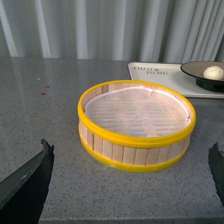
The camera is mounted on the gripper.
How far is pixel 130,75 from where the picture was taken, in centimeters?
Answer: 65.0 centimeters
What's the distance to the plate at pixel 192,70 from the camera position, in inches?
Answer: 24.2 inches
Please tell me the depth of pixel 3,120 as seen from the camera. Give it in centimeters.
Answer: 39.7 centimeters
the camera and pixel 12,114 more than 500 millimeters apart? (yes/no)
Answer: no
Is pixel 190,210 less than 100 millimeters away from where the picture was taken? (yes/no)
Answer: no
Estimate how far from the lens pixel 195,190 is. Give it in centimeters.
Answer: 26.6 centimeters
